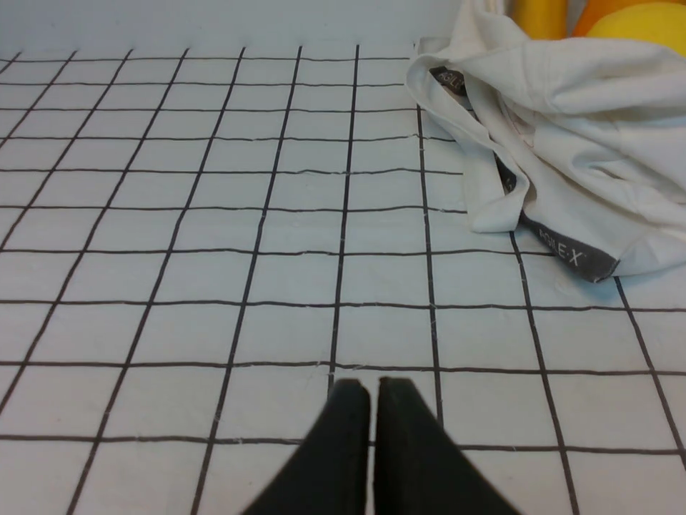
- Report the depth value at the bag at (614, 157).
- 0.341 m
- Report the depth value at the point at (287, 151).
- 0.422 m
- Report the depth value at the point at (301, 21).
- 0.535 m
